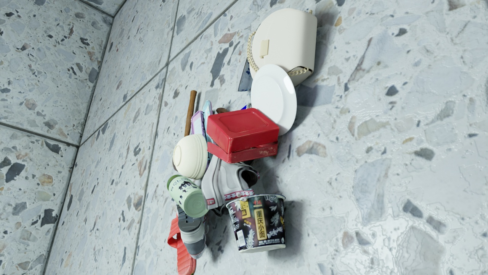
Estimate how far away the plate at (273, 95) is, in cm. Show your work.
Endpoints: (278, 66), (279, 135)
Real size ≈ 18.2 cm
Apparent size = √((279 - 278)² + (135 - 66)²) = 69 px
Focal length ≈ 350 px
Depth = focal length × real size / apparent size = 350 × 18.2 / 69 = 92.3 cm
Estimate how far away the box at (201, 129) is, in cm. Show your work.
Endpoints: (208, 100), (206, 167)
Real size ≈ 22.0 cm
Apparent size = √((208 - 206)² + (167 - 100)²) = 67 px
Depth = focal length × real size / apparent size = 350 × 22.0 / 67 = 114.9 cm
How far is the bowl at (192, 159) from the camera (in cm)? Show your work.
Endpoints: (192, 134), (192, 179)
Real size ≈ 14.3 cm
Apparent size = 179 - 134 = 45 px
Depth = focal length × real size / apparent size = 350 × 14.3 / 45 = 111.2 cm
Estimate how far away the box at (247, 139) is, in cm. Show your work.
Endpoints: (206, 131), (279, 131)
Real size ≈ 18.8 cm
Apparent size = 279 - 206 = 73 px
Depth = focal length × real size / apparent size = 350 × 18.8 / 73 = 90.1 cm
